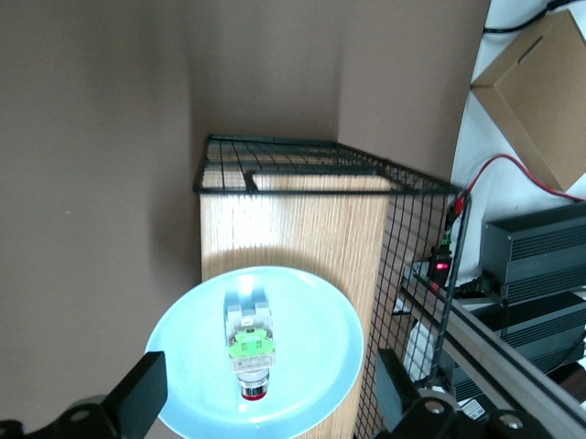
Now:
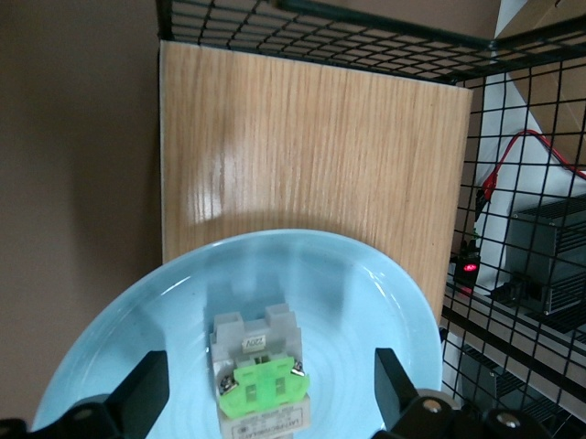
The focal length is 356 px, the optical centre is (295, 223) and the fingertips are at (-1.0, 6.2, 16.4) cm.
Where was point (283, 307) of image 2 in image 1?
[264, 304]
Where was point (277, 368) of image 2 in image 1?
[257, 335]
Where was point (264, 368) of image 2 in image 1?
[250, 335]
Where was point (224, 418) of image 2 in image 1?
[230, 357]
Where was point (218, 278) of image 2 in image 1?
[231, 287]
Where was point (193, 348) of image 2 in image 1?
[217, 321]
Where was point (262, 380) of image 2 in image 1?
[249, 341]
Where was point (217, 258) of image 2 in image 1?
[229, 278]
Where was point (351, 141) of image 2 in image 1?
[307, 212]
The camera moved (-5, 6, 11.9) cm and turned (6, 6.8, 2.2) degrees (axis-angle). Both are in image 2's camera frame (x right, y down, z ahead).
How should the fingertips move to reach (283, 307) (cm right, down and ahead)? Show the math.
Same point in image 1: (264, 304)
Lens distortion: small
Without the rotation = (264, 304) rotated by (-6, -6.8, -2.2) degrees = (223, 348)
Disparity in x = 223 - 283 = -60 px
Pixels from centre = 223 - 295 = -72 px
Depth = (focal length * move right - pixels from centre * move ahead) / disparity = (356 * (-5) - (-72) * 11.9) / (-60) = (-1780 - (-856.8)) / (-60) = -923.2 / (-60) = 15.4 cm
Right of the camera = (x - centre x) * depth / focal length = (283 - 295) * 15.4 / 356 = -0.5 cm
Down from the camera = (y - centre y) * depth / focal length = (307 - 223) * 15.4 / 356 = 3.6 cm
Offset = (right, down, depth) - fingertips = (-0.5, 3.6, 15.4) - (-1.0, 6.2, 16.4) = (0.5, -2.6, -1.0) cm
Between the fingers? no
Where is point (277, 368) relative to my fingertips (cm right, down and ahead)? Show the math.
Same point in image 1: (257, 335)
Lens distortion: small
Without the rotation = (257, 335) rotated by (-6, -6.8, -2.2) degrees = (216, 383)
Disparity in x = 216 - 277 = -61 px
Pixels from centre = 216 - 295 = -79 px
Depth = (focal length * move right - pixels from centre * move ahead) / disparity = (356 * (-5) - (-79) * 11.9) / (-61) = (-1780 - (-940.1)) / (-61) = -839.9 / (-61) = 13.8 cm
Right of the camera = (x - centre x) * depth / focal length = (277 - 295) * 13.8 / 356 = -0.7 cm
Down from the camera = (y - centre y) * depth / focal length = (368 - 223) * 13.8 / 356 = 5.6 cm
Offset = (right, down, depth) - fingertips = (-0.7, 5.6, 13.8) - (-1.0, 6.2, 16.4) = (0.3, -0.6, -2.6) cm
Between the fingers? maybe
